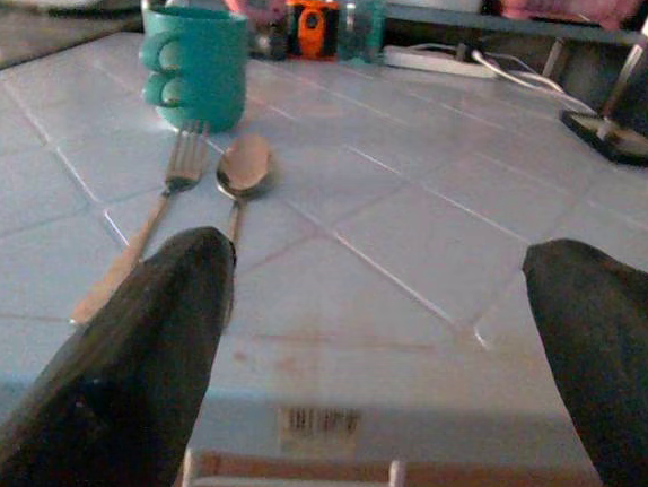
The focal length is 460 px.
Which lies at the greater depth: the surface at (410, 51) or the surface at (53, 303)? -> surface at (410, 51)
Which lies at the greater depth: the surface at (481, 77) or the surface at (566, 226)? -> surface at (481, 77)
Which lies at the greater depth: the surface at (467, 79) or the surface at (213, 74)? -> surface at (467, 79)
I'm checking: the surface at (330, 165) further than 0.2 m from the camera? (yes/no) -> Yes.
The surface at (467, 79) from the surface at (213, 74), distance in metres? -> 0.461
